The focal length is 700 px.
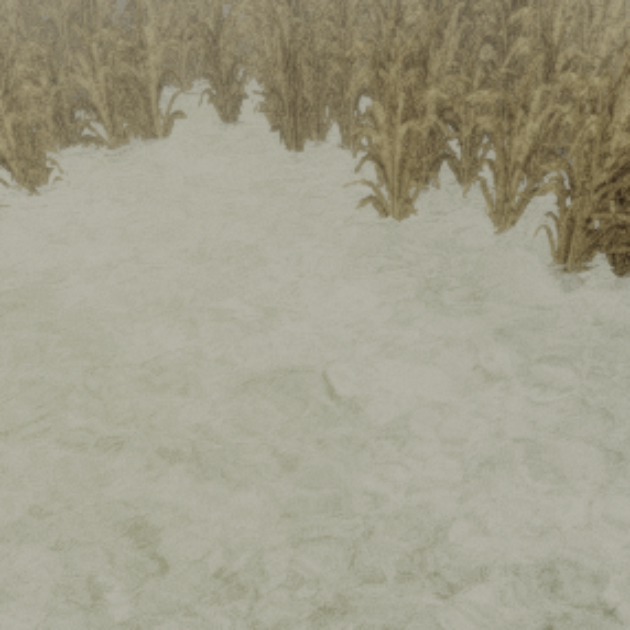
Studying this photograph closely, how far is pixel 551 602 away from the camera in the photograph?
3.92 meters

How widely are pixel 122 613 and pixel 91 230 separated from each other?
18.9ft

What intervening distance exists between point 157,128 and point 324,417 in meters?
6.08

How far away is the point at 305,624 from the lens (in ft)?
12.6

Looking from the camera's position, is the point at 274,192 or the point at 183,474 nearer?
the point at 183,474

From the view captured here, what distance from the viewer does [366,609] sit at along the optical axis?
392 centimetres

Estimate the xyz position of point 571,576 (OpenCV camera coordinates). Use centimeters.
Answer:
(148, 153, 407)

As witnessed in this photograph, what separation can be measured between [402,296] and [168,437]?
2.69m

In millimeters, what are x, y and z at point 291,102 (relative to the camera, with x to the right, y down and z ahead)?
(-344, -2514, 9269)

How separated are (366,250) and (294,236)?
2.89 ft

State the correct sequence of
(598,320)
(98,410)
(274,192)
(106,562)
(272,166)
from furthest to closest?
(272,166)
(274,192)
(598,320)
(98,410)
(106,562)

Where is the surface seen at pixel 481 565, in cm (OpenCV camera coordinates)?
(99, 151, 416)

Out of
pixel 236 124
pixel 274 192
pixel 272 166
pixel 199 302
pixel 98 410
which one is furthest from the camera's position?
pixel 236 124

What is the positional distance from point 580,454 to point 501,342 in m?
1.41

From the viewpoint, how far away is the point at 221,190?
9364 millimetres

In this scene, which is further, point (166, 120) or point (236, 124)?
point (236, 124)

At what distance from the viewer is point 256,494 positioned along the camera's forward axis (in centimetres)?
474

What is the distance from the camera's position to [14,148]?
8.10 metres

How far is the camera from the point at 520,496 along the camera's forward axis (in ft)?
15.1

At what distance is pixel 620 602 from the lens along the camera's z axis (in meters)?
3.91

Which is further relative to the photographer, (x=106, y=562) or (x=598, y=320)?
(x=598, y=320)

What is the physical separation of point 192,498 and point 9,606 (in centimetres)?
139

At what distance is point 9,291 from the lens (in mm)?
7375
